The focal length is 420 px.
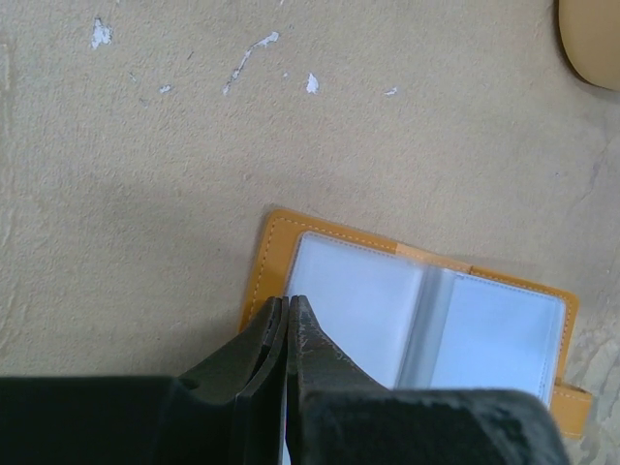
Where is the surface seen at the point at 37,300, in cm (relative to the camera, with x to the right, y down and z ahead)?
(-8.0, 2.0, 12.1)

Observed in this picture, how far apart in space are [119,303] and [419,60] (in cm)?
15.1

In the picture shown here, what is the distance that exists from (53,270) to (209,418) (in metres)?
0.104

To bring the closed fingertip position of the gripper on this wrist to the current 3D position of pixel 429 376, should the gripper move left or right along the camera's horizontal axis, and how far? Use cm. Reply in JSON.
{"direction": "right", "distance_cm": 5.8}

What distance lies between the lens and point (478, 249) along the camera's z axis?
0.201 meters

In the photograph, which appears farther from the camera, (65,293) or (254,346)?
(65,293)

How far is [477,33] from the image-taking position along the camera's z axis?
19.1 centimetres

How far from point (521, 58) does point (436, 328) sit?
0.459 feet

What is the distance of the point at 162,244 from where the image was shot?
0.136 m

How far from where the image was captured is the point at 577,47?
0.203 m

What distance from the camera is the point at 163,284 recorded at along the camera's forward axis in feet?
0.448

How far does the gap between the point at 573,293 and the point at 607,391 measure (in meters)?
0.085

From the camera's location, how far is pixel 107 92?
0.411ft

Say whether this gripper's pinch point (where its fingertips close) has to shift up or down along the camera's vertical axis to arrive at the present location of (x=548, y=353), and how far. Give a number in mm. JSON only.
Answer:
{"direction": "down", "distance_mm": 27}

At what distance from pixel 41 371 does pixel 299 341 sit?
8.3cm

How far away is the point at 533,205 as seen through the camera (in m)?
0.218

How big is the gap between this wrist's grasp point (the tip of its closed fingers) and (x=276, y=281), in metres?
0.011

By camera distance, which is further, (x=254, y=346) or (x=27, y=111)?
(x=27, y=111)

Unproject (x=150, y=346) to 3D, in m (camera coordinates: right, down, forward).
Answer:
(-0.053, 0.038, 0.136)

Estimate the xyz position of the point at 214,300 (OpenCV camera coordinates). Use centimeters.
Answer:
(-3.3, 2.4, 14.5)

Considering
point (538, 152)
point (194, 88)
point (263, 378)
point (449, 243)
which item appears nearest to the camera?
point (263, 378)

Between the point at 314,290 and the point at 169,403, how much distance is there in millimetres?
128

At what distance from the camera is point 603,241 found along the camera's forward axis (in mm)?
250

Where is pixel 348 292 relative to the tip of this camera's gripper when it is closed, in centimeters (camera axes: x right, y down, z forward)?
(2.3, -0.3, 1.7)

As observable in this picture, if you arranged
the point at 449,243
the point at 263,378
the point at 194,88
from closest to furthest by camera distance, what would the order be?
the point at 263,378, the point at 194,88, the point at 449,243

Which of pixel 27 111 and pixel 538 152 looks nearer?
pixel 27 111

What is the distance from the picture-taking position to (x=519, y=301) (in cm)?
18.2
